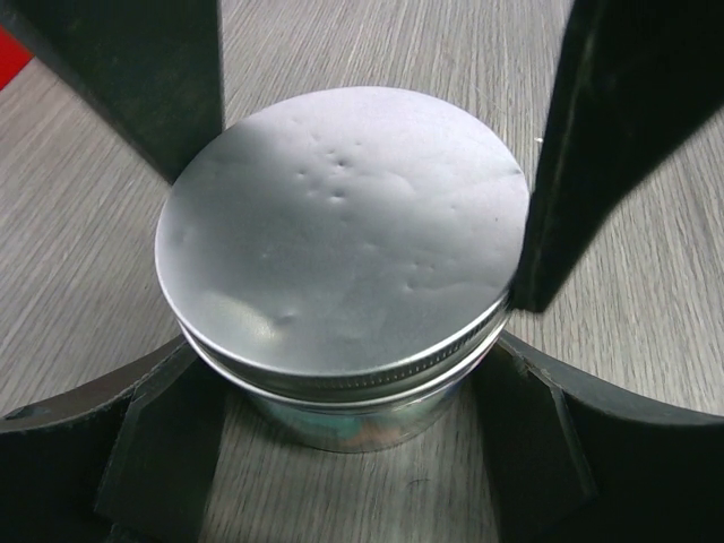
- Fingertips: closer than 10 centimetres to the silver lid at (341, 236)?
A. Yes
B. No
- A
